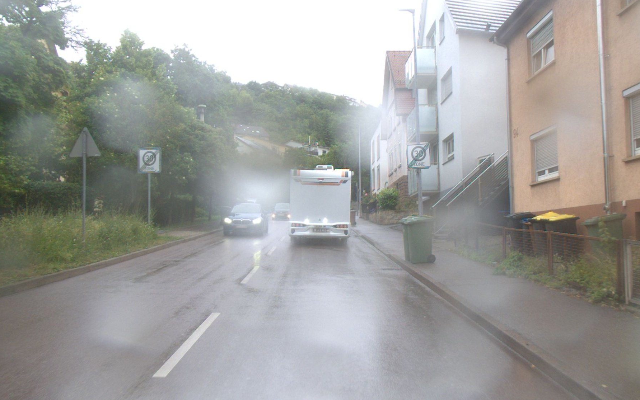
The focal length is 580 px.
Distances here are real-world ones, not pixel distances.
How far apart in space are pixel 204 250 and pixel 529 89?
10868 mm

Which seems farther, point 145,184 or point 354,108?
point 145,184

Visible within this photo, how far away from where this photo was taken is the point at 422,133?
28144 millimetres

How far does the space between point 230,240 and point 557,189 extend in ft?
41.5

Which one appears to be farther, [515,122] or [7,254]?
[515,122]

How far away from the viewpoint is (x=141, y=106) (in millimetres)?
27301

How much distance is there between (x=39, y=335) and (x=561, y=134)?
41.6ft

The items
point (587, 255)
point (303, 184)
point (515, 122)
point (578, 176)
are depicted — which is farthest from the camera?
point (303, 184)

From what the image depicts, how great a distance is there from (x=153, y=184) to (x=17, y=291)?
17824mm

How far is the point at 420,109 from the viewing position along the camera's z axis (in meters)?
33.4

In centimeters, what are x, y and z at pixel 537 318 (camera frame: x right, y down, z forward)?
(261, 136, 693)

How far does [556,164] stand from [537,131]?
1346mm

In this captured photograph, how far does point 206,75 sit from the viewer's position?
189 feet

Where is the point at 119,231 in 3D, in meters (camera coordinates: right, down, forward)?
(-5.95, 0.88, 17.34)

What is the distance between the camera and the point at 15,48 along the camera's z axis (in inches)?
402

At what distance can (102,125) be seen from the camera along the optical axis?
2566 centimetres

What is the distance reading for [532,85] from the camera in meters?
16.4

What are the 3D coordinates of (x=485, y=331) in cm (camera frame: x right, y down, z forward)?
(202, 153, 706)

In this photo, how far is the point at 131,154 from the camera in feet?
85.4

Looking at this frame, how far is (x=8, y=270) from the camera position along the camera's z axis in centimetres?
1088

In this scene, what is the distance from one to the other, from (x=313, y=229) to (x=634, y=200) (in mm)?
11007

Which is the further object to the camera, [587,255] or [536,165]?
[536,165]

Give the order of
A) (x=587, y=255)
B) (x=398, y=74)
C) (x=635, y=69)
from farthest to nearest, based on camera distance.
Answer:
(x=398, y=74) → (x=635, y=69) → (x=587, y=255)
